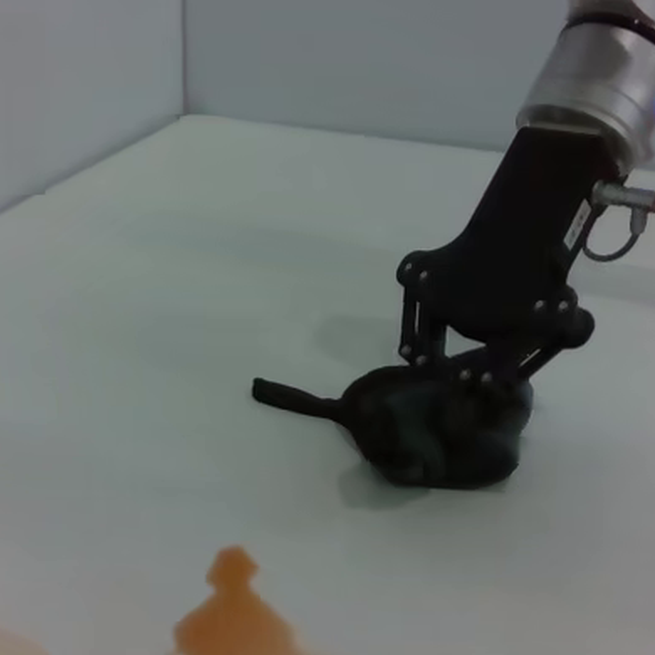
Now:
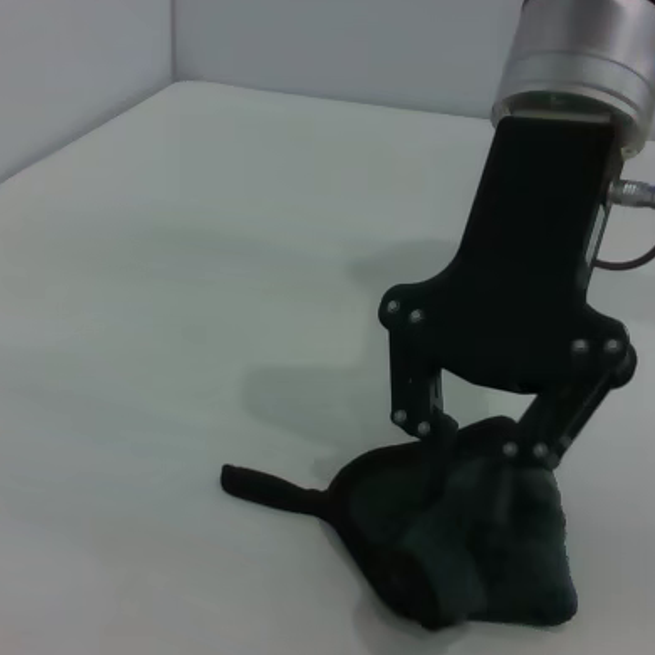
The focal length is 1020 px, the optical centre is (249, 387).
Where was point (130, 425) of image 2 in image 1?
[123, 430]
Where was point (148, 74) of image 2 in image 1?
[159, 108]
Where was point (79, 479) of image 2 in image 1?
[71, 479]
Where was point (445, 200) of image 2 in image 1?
[443, 226]
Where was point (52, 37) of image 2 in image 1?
[64, 70]
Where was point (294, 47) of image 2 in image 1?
[301, 82]
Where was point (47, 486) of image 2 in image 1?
[40, 485]
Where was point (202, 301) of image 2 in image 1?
[199, 317]
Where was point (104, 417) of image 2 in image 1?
[99, 422]
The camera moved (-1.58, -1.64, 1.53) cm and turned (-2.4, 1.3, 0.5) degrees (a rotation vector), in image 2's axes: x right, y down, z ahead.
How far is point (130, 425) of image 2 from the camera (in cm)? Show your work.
Match in image 1: (123, 430)
Lens distortion: small
With the camera's turn undone = (123, 430) rotated by (2.4, -1.3, -0.5) degrees = (100, 389)
Disparity in y = 389 − 425 = -36 px
Pixels from centre = 389 − 387 = 2 px
Depth = (focal length × move down − pixels from centre × move ahead) ÷ disparity = (1020 × (-1.64) − 2 × 1.53) ÷ (-36) = (-1672.8 − 3.06) ÷ (-36) = -1675.86 ÷ (-36) = 46.6 cm
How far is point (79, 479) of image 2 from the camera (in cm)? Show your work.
Match in image 1: (71, 479)
Lens distortion: small
With the camera's turn undone = (71, 479) rotated by (2.4, -1.3, -0.5) degrees = (48, 438)
Disparity in y = 438 − 479 = -41 px
Pixels from centre = 438 − 387 = 51 px
Depth = (focal length × move down − pixels from centre × move ahead) ÷ disparity = (1020 × (-1.64) − 51 × 1.53) ÷ (-41) = (-1672.8 − 78.03) ÷ (-41) = -1750.83 ÷ (-41) = 42.7 cm
